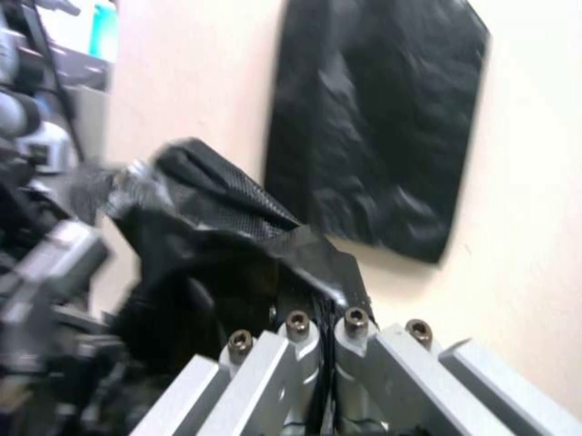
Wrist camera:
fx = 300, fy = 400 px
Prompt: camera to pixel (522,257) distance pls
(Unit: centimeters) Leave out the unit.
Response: 41.4

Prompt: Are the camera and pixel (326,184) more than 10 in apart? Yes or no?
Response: Yes.

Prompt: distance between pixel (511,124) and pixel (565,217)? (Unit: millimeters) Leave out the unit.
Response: 116

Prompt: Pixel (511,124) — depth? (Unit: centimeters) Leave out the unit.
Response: 39.9

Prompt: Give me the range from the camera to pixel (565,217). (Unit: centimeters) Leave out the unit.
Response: 38.9

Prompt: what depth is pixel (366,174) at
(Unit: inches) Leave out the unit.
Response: 18.1

